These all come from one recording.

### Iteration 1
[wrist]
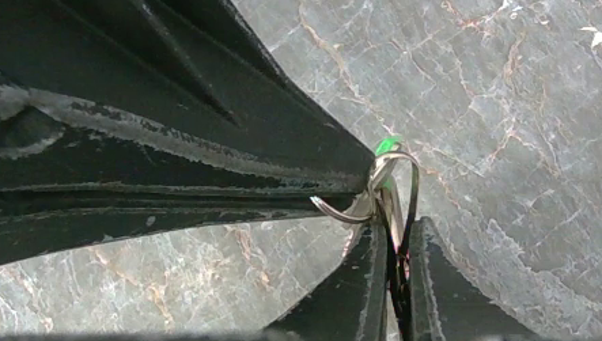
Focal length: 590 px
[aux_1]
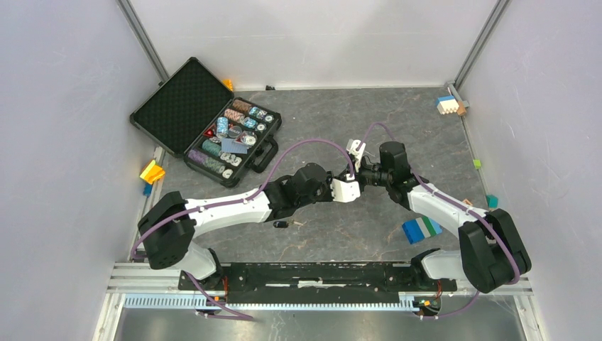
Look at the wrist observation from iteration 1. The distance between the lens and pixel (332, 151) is 13.1 cm.

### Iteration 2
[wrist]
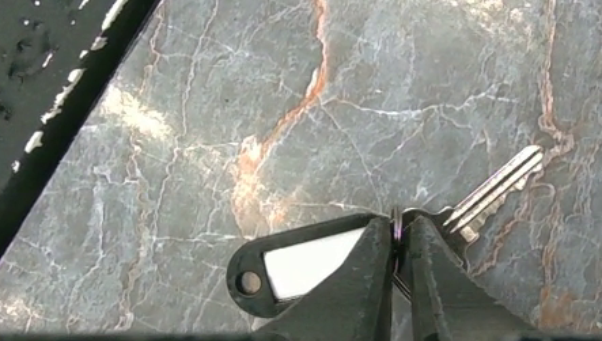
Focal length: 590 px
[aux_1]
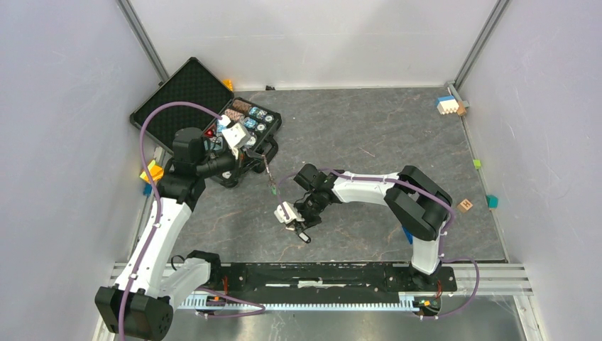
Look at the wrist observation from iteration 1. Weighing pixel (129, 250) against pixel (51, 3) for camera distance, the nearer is pixel (51, 3).
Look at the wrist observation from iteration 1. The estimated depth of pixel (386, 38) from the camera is 29.3 cm.
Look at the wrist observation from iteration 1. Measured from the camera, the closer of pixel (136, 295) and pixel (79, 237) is pixel (79, 237).
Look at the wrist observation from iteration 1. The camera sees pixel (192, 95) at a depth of 11.4 cm.
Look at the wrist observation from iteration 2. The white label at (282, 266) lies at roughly 16.1 cm from the camera.
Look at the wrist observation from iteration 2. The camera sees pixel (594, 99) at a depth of 14.4 cm.
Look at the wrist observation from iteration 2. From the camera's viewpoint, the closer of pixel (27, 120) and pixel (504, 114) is pixel (504, 114).
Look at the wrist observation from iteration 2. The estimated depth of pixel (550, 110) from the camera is 14.6 cm.
